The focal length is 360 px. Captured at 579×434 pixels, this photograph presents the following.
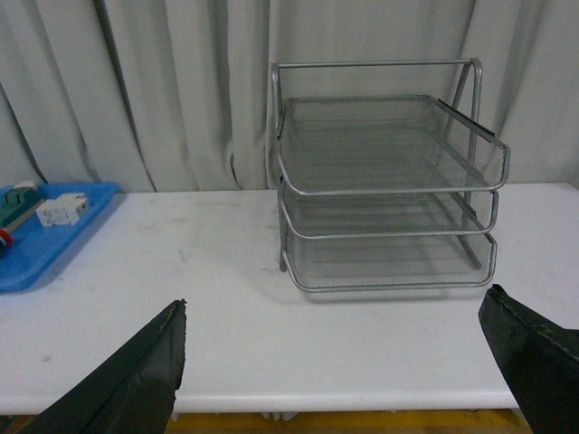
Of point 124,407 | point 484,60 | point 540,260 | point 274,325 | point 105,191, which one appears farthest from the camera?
point 105,191

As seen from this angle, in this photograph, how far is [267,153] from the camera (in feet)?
2.27

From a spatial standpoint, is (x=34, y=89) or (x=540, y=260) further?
(x=34, y=89)

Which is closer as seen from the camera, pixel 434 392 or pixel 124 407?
pixel 124 407

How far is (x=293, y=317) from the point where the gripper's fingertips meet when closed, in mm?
366

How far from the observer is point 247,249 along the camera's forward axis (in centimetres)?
58.1

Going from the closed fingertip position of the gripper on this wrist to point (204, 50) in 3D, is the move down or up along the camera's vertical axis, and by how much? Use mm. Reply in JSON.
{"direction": "up", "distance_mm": 302}

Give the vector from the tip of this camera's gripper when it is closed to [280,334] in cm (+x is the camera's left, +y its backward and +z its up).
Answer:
(2.0, -32.9, -11.3)

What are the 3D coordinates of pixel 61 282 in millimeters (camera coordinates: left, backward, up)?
(335, -524, -90)

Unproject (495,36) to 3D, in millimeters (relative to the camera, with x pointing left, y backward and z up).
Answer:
(-344, -598, 310)

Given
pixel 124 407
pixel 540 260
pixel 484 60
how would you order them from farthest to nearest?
pixel 484 60, pixel 540 260, pixel 124 407

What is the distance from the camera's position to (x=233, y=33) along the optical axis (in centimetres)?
56.7

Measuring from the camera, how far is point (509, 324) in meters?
0.08

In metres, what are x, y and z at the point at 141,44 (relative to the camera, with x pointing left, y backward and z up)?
(0.246, -0.593, 0.294)

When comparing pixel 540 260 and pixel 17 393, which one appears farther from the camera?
pixel 540 260

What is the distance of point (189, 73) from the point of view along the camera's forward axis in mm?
601

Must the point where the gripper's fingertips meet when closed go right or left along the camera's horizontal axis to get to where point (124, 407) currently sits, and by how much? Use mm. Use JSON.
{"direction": "left", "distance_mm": 41}

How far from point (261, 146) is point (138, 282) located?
12.92 inches

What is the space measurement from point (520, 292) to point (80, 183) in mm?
809

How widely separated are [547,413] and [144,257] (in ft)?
1.89

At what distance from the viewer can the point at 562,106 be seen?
647 mm

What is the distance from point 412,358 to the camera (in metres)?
0.40

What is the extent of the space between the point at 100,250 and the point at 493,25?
0.75 meters

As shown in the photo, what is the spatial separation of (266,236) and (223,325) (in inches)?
7.73

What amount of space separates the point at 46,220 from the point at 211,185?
302mm

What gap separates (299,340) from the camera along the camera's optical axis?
422 millimetres

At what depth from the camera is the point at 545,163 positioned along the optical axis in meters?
0.71
